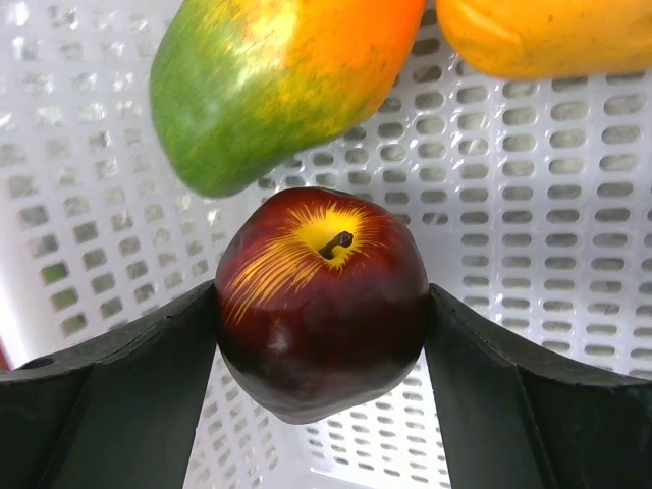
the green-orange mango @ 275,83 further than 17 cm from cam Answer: No.
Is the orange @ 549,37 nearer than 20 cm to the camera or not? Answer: Yes.
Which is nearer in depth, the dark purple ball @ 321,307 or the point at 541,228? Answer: The closer one is the dark purple ball @ 321,307.
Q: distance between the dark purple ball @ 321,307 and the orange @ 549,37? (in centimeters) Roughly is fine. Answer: roughly 9 cm
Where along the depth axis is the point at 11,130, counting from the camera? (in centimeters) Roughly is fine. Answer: Approximately 12 cm.
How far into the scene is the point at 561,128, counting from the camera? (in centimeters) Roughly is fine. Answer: 14 cm from the camera.
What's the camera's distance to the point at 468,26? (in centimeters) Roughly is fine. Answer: I'd estimate 10 cm.
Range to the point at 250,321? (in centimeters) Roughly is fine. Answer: Depth: 11 cm.
